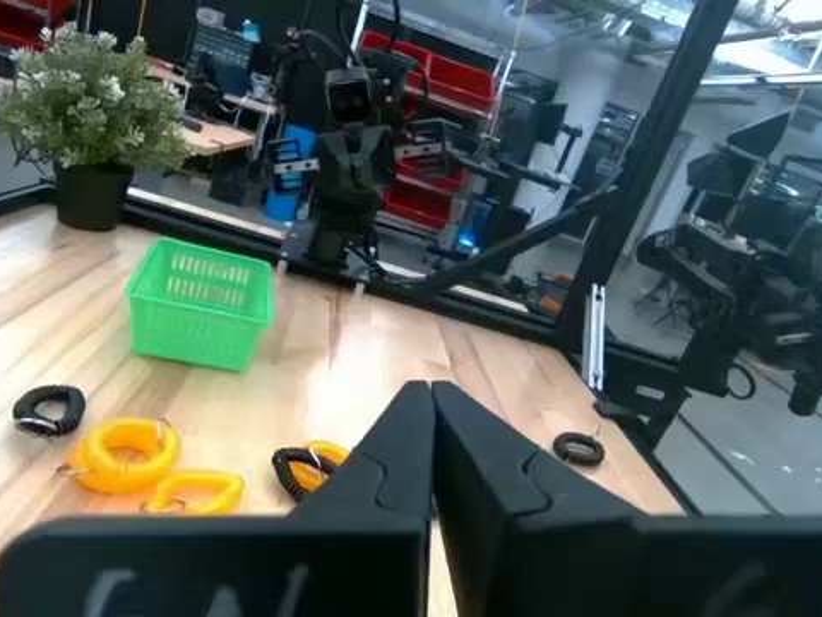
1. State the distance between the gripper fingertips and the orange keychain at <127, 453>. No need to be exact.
289 millimeters
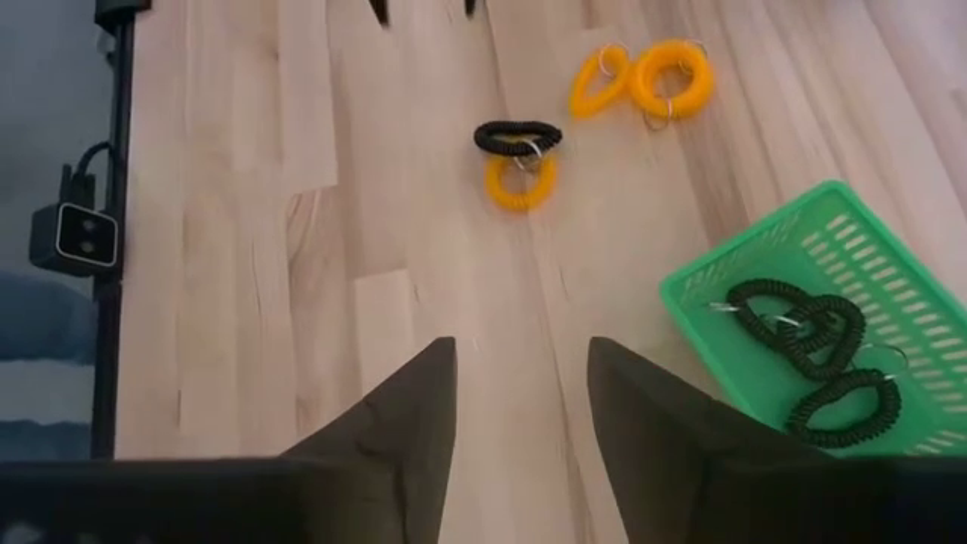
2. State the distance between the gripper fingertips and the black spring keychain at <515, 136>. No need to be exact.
279 millimeters
